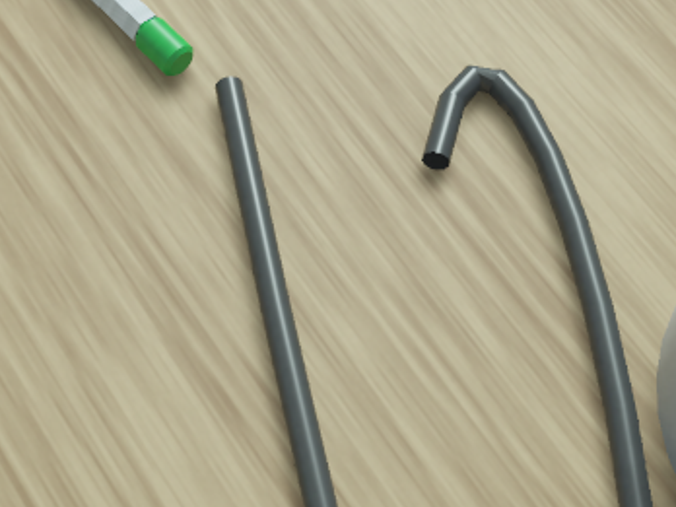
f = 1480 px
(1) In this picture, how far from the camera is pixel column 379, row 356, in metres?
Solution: I'd estimate 0.300 m.
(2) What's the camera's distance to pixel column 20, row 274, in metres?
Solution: Pixel column 20, row 274 sits about 0.301 m away.
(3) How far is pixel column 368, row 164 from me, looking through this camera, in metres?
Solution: 0.326 m, roughly.
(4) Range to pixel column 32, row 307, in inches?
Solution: About 11.7 in from the camera.
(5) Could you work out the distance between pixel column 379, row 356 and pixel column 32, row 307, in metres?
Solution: Roughly 0.071 m in a straight line.
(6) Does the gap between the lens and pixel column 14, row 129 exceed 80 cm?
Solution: no
